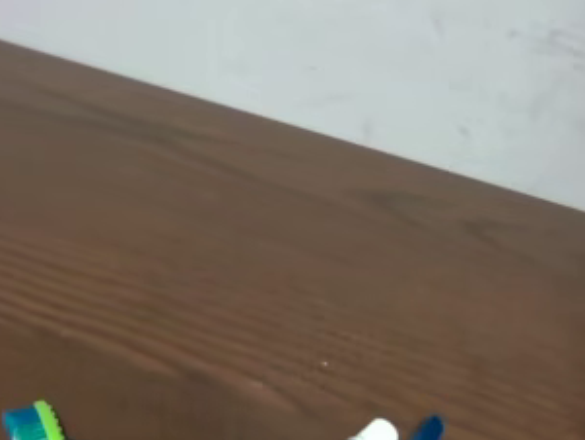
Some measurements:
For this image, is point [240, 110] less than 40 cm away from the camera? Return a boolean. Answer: False
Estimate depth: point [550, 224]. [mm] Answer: Around 556 mm.
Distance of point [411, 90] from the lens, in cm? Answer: Around 58.7 cm.
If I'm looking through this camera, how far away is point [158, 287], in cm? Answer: Around 39.1 cm.
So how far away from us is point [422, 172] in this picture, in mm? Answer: Around 599 mm.
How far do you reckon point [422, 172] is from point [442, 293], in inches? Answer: Around 7.6 in.
